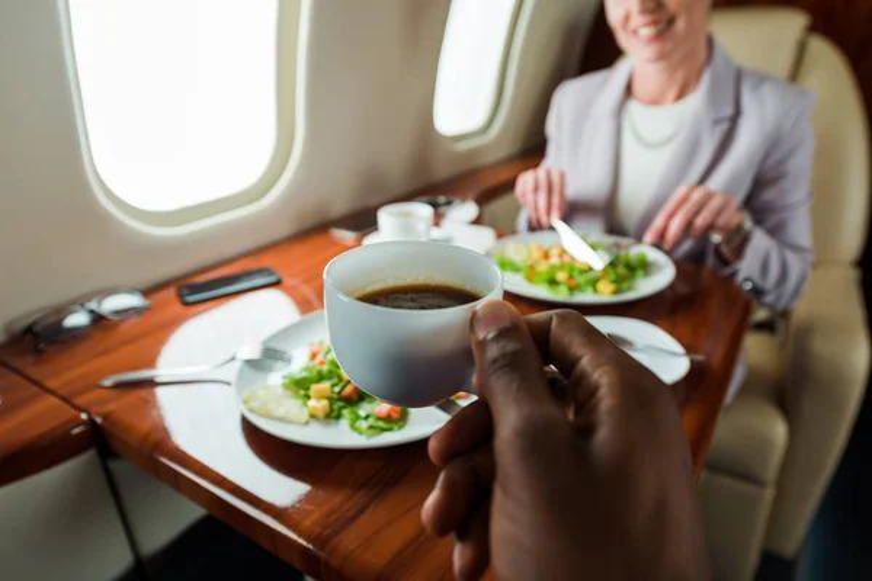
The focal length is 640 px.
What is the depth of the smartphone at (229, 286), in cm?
98.9
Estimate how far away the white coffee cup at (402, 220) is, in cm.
102.0
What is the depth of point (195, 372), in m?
0.71
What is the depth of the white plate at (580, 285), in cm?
96.2
